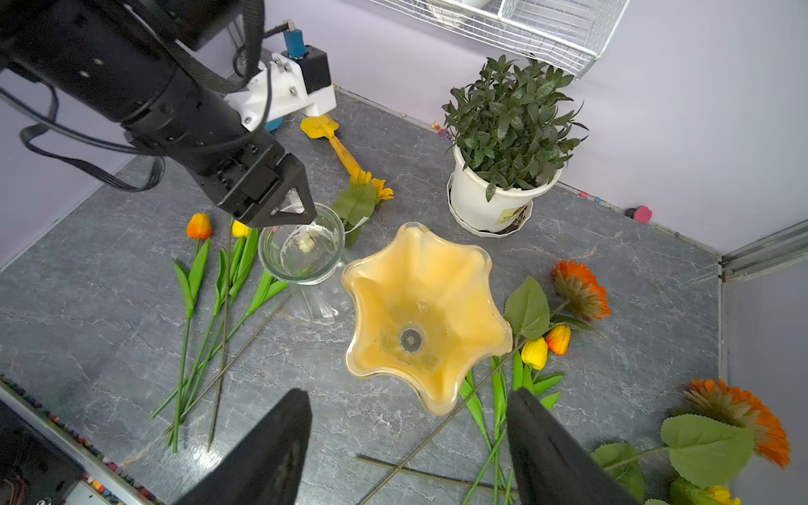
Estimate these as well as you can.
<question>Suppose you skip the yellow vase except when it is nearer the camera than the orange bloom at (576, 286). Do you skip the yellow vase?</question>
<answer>no</answer>
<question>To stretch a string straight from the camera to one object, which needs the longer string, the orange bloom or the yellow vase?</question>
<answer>the orange bloom</answer>
